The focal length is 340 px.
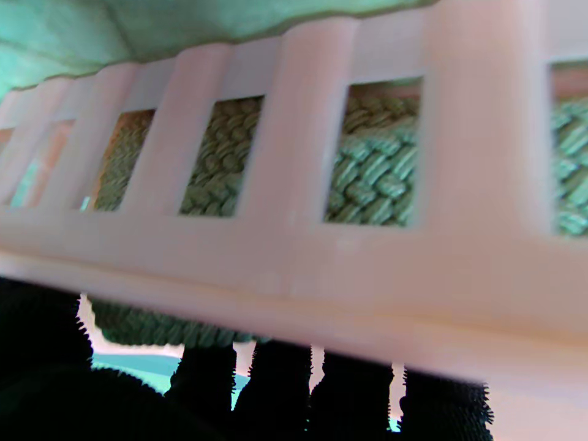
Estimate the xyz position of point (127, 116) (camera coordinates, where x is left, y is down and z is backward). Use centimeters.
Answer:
(3.6, -2.2, -7.0)

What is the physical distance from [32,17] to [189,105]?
44 millimetres

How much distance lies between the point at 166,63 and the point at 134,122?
1.8cm

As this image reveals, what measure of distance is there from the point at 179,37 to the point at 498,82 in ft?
0.195

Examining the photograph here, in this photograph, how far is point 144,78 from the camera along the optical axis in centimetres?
7.6

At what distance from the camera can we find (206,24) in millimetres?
66

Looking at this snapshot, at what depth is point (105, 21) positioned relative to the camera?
6.8 centimetres

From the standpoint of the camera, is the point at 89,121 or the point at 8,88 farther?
the point at 8,88

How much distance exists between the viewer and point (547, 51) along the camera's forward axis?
46mm

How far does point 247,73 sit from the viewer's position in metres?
0.064

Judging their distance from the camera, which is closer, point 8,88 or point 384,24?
point 384,24

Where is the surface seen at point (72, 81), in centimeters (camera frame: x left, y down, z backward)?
(5.8, -3.6, -8.3)

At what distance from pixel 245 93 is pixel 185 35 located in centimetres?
2.1

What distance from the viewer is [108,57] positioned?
0.258ft

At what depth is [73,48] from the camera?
0.251 ft

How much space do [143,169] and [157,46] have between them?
3.1cm

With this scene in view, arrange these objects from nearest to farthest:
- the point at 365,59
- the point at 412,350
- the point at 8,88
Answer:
the point at 412,350 → the point at 365,59 → the point at 8,88

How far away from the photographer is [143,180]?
6.0cm

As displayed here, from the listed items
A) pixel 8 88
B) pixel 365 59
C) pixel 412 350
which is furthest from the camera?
pixel 8 88

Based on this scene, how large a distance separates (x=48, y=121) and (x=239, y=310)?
0.074 meters

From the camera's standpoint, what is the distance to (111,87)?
76 millimetres

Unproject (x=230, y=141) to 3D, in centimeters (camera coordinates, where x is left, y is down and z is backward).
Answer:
(1.1, -1.4, -5.9)
